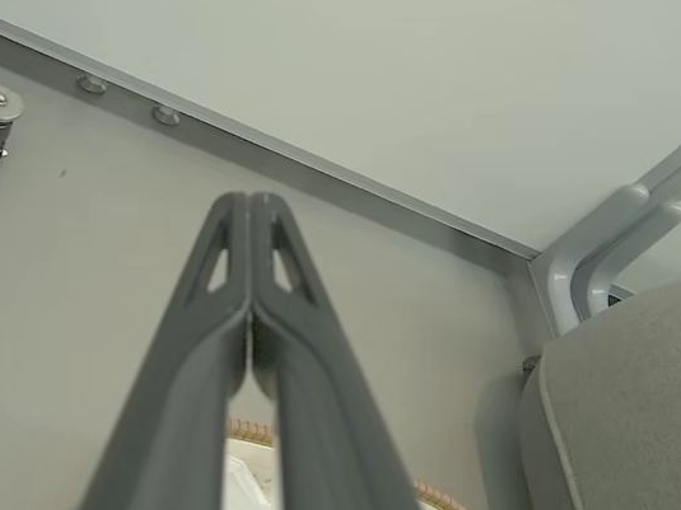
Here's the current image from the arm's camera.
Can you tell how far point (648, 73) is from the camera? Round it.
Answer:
75 centimetres
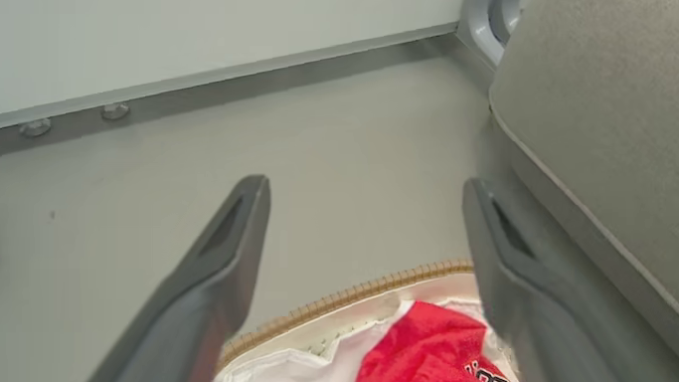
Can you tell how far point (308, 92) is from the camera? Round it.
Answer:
82 centimetres
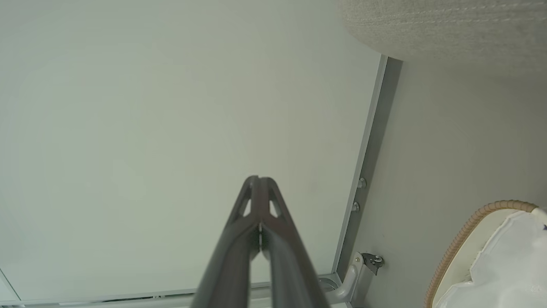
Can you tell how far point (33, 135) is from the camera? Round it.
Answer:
59 centimetres
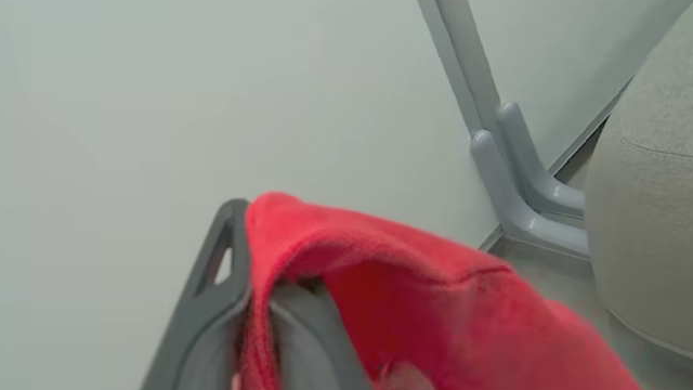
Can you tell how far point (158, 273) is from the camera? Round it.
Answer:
55 centimetres
